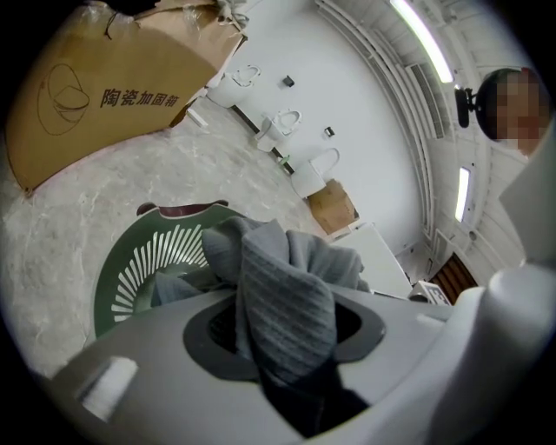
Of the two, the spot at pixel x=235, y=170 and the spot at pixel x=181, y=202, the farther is the spot at pixel x=235, y=170.
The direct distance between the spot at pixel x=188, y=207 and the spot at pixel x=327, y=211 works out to 198.7 centimetres.
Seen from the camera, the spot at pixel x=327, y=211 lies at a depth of 197.2 centimetres.
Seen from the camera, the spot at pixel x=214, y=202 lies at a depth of 20.5 centimetres.
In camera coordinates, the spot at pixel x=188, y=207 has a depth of 20.5 centimetres.
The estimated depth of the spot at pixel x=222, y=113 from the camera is 132.0 centimetres.
